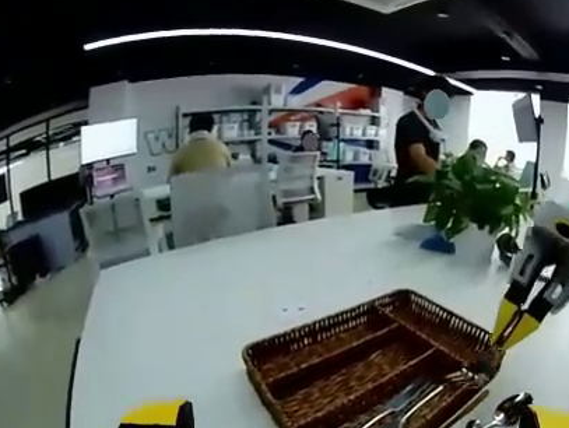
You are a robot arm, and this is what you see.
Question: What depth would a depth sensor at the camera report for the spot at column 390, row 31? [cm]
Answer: 348 centimeters

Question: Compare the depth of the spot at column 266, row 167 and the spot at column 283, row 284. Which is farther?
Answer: the spot at column 266, row 167

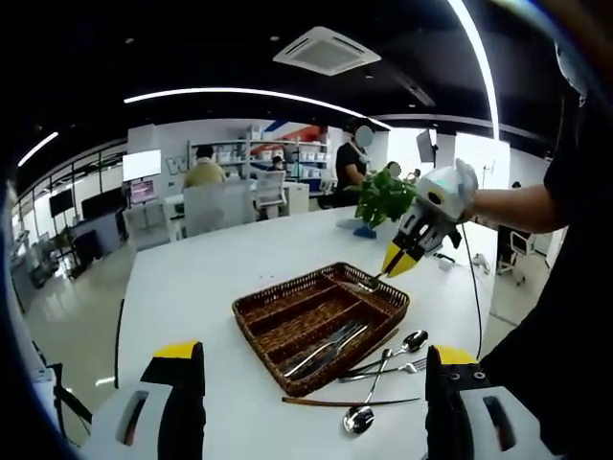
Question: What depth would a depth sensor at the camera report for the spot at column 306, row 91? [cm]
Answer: 334 centimeters

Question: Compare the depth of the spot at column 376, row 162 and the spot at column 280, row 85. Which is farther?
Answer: the spot at column 376, row 162

